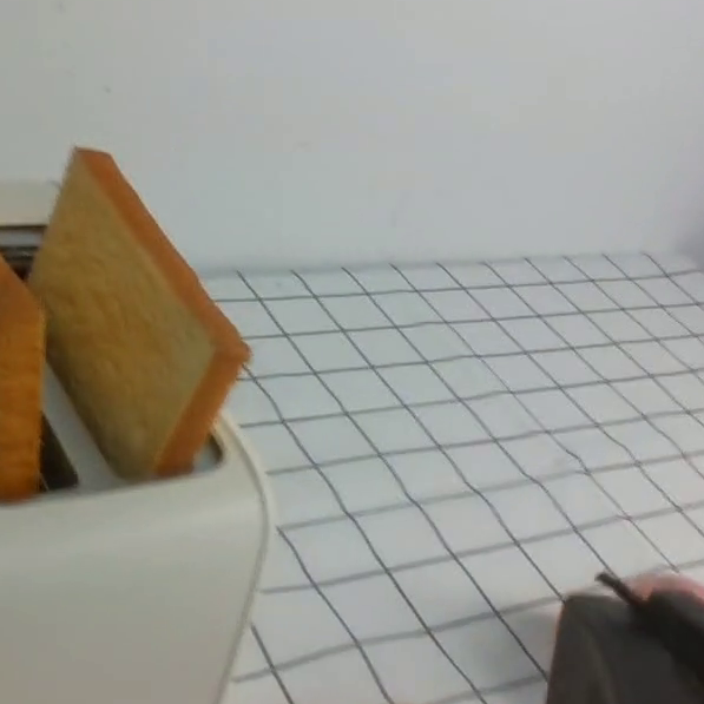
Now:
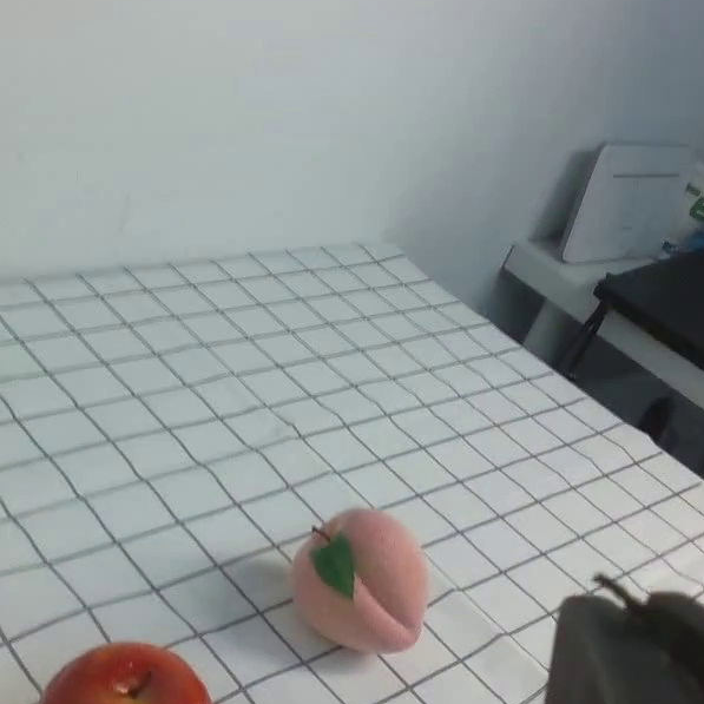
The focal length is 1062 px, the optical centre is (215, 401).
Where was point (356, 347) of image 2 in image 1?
[647, 373]
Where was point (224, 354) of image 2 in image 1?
[500, 369]
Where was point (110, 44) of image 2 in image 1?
[416, 26]
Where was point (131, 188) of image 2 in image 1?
[414, 181]
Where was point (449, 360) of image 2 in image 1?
out of view
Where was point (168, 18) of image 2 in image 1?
out of view
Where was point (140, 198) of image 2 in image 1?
[422, 193]
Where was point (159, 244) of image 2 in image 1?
[434, 243]
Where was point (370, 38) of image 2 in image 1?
[702, 27]
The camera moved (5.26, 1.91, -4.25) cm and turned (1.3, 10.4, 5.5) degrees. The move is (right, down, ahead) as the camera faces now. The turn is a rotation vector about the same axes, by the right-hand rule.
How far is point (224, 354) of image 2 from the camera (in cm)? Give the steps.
Match in image 1: (500, 369)
Lens distortion: small
Corrected for the turn = (500, 369) rotated by (-1.3, -10.4, -5.5) degrees = (298, 377)
Parallax in x = 298 - 224 = 74 px
Pixels from centre = 298 - 215 = 83 px
Depth = (focal length · move right - pixels from centre · move ahead) / parallax = (1062 · 5.26 - 83 · (-4.25)) / 74 = (5586.12 - (-352.75)) / 74 = 5938.87 / 74 = 80.3 cm
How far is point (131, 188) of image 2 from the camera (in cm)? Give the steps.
Match in image 1: (414, 181)
Lens distortion: small
Corrected for the turn = (414, 181) rotated by (-1.3, -10.4, -5.5) degrees = (198, 201)
Parallax in x = 198 - 131 = 67 px
Pixels from centre = 198 - 215 = -17 px
Depth = (focal length · move right - pixels from centre · move ahead) / parallax = (1062 · 5.26 - (-17) · (-4.25)) / 67 = (5586.12 - 72.25) / 67 = 5513.87 / 67 = 82.3 cm
